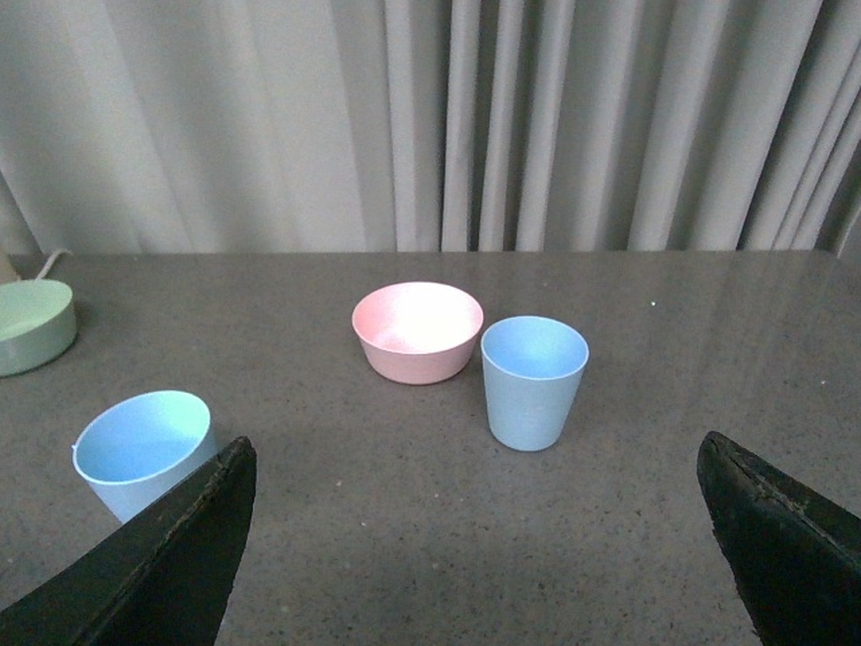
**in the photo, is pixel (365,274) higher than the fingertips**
Yes.

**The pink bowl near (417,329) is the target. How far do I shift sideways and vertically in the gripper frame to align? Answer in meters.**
0.023 meters to the left / 0.203 meters down.

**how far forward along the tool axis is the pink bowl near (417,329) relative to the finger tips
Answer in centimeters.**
~39.7 centimeters.

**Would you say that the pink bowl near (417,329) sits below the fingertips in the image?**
No.

